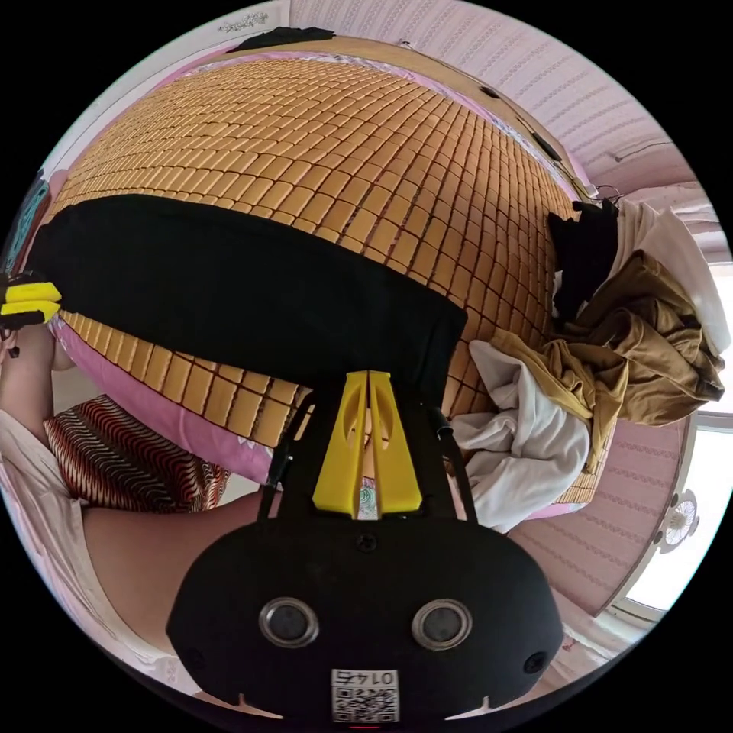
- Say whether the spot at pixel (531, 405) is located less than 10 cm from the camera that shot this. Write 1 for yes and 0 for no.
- 0
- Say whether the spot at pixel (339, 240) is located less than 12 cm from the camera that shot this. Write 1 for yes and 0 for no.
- 0
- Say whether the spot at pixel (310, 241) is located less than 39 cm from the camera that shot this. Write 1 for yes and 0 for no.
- 1
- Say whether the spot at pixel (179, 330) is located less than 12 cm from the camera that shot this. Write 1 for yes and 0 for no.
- 0
